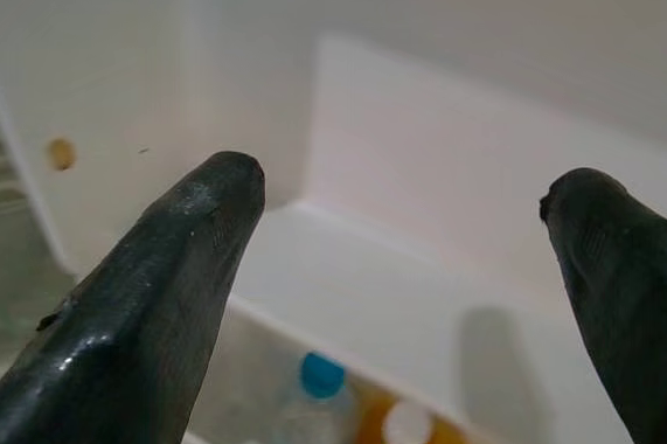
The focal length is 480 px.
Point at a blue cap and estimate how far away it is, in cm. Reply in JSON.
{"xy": [321, 376], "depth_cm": 33.5}
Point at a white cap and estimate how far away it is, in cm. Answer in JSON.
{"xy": [407, 427], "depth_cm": 29.3}
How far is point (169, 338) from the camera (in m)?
0.064
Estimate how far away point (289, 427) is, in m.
0.354
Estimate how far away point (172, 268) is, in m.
0.065
